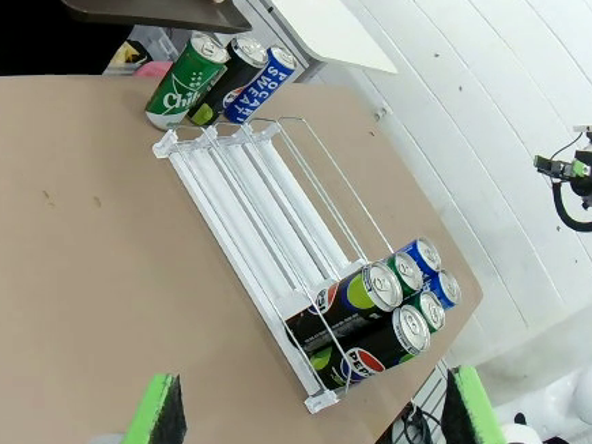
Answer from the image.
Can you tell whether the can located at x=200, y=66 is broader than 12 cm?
no
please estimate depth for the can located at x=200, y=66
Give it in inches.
22.1
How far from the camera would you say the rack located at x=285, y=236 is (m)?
0.671
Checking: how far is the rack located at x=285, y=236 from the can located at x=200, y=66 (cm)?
25.5
